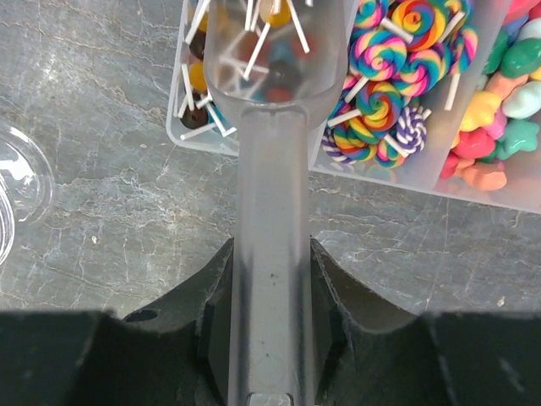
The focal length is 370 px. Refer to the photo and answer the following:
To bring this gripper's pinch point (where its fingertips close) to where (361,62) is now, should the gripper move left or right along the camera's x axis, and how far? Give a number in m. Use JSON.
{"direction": "right", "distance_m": 0.043}

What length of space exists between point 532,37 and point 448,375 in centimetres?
22.3

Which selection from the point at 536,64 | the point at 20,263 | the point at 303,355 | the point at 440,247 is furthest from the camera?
the point at 440,247

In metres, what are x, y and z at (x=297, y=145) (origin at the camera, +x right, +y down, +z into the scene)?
(0.010, -0.021, 0.132)

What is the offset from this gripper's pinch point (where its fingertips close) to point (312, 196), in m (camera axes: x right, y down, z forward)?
(0.028, -0.022, 0.103)

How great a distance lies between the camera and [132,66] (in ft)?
0.68

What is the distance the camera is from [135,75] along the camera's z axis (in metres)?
0.21

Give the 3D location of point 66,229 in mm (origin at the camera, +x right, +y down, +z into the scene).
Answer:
(-134, 18, 241)

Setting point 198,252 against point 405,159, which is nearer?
point 405,159

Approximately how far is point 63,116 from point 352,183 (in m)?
0.18

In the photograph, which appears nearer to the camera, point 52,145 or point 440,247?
point 52,145

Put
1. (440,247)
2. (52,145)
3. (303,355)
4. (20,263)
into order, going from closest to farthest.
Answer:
(303,355) → (52,145) → (20,263) → (440,247)

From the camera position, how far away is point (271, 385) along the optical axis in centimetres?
11.2

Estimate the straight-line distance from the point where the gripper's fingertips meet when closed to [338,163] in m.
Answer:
0.08

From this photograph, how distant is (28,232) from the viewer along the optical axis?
0.782ft

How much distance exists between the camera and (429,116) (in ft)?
0.66

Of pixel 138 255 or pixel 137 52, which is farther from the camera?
pixel 138 255

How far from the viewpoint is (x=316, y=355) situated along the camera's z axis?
0.09 metres

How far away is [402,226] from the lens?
271 mm

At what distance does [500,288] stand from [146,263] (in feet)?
0.95

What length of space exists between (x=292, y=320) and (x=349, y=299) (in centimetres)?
3.7

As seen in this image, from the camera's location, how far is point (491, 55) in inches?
7.46

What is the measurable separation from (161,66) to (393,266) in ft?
0.71

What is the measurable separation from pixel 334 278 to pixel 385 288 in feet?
0.70

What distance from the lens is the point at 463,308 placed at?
12.21 inches

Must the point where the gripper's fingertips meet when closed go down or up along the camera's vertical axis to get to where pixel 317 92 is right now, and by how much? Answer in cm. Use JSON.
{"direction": "up", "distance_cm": 6.0}

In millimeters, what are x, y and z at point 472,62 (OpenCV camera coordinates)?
(103, -72, 184)
